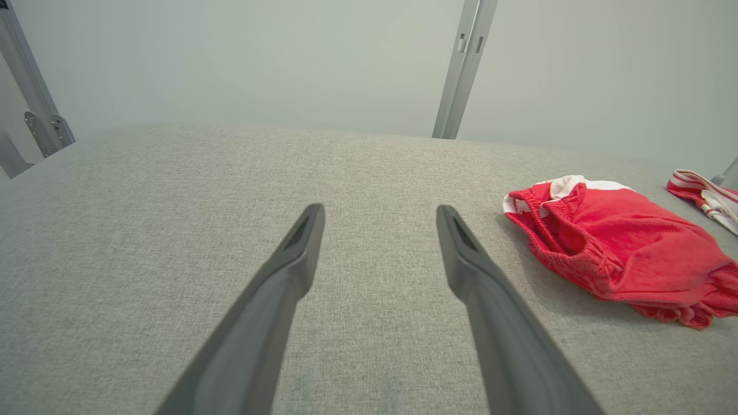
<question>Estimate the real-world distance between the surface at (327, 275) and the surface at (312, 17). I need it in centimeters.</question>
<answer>59.7</answer>
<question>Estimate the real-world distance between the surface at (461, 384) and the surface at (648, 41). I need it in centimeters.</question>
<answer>94.1</answer>
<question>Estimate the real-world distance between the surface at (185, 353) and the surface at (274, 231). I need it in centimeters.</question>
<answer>10.4</answer>
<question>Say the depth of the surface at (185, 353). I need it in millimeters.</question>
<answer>160</answer>
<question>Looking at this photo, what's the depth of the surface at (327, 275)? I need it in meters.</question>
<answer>0.210</answer>
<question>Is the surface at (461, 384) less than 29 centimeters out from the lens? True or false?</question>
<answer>True.</answer>
